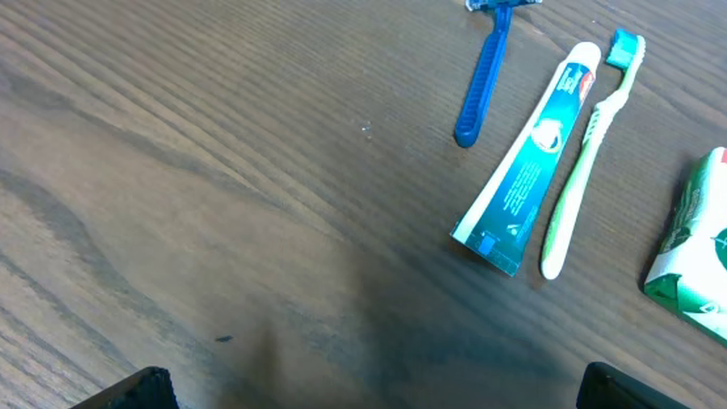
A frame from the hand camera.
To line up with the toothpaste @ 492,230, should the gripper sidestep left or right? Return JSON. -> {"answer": "right"}
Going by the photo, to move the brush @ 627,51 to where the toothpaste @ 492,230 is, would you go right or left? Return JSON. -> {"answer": "left"}
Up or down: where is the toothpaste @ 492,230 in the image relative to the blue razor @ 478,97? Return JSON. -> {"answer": "down"}
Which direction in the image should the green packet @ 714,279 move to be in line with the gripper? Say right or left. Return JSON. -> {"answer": "left"}
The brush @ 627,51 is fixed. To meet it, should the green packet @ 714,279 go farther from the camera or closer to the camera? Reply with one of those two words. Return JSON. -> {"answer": "farther"}
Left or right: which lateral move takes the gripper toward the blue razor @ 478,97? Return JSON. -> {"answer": "right"}
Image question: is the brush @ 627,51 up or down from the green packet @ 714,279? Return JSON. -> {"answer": "up"}
